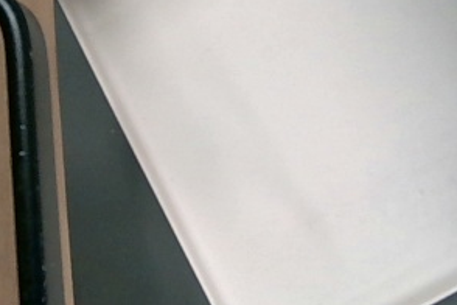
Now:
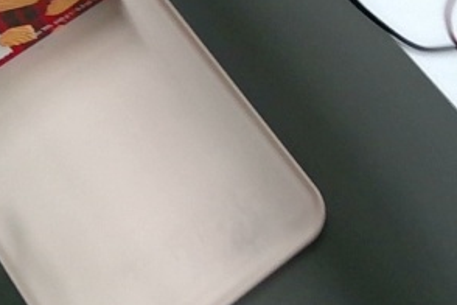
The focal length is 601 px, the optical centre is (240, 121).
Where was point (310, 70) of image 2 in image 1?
out of view
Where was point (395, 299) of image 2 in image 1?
out of view
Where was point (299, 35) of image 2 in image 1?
out of view
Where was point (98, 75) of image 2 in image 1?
out of view
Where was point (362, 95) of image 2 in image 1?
out of view
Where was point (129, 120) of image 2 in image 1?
[336, 12]
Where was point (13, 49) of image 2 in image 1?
out of view
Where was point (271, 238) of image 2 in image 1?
out of view
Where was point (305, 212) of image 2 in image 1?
out of view
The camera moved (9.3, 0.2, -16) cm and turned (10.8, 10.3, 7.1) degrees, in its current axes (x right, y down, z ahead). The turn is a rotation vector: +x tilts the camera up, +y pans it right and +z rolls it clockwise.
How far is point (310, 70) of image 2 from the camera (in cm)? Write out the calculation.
Same point in image 1: out of view, so can't triangulate
Depth by eye ~ 60.3 cm
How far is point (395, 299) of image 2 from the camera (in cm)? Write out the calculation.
Same point in image 1: out of view, so can't triangulate
Depth by eye ~ 54.4 cm
